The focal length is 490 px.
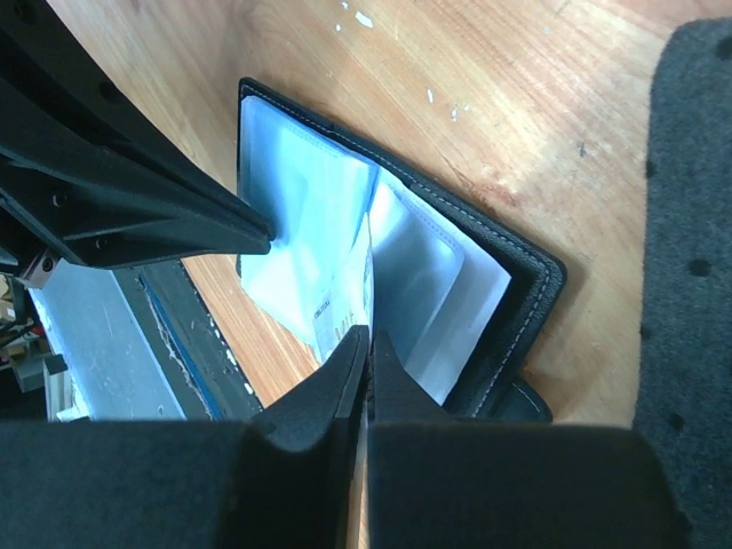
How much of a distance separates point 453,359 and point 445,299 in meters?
0.020

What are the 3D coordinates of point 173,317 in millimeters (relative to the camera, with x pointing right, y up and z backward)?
(-140, -31, -366)

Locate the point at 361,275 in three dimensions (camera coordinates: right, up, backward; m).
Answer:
(-0.001, 0.000, -0.180)

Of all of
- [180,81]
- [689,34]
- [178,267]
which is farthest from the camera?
[178,267]

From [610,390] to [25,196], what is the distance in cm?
20.2

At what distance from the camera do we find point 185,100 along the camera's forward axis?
27.1 centimetres

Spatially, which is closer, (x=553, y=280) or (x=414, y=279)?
(x=553, y=280)

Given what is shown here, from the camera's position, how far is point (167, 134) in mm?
300

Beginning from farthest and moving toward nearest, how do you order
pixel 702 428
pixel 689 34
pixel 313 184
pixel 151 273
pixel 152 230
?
pixel 151 273, pixel 152 230, pixel 313 184, pixel 702 428, pixel 689 34

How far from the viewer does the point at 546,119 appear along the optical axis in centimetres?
12.5

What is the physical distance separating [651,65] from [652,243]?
4.0cm

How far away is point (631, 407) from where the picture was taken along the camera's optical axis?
0.126m

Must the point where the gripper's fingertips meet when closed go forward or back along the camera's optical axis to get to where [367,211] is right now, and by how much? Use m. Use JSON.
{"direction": "forward", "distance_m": 0.024}

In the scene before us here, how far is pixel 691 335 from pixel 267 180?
0.537ft

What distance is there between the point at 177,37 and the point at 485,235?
21.3 centimetres

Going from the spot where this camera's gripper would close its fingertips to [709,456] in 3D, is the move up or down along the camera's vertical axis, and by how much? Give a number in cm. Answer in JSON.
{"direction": "down", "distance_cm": 2.1}

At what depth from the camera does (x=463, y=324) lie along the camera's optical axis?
0.494 feet

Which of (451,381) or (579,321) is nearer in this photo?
(579,321)

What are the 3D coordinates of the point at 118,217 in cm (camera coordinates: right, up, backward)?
(-9.7, 2.2, -19.7)

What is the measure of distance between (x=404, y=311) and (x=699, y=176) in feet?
0.331

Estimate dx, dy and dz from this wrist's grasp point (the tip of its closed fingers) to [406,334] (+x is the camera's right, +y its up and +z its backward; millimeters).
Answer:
(13, -2, -21)

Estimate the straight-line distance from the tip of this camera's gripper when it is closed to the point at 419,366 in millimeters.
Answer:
29

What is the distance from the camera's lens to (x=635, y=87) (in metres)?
0.108

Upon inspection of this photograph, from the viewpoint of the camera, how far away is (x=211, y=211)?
0.648 feet

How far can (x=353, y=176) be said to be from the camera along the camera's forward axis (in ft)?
0.562

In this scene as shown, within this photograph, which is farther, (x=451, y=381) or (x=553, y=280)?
(x=451, y=381)

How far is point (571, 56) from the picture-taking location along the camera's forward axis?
0.116 m
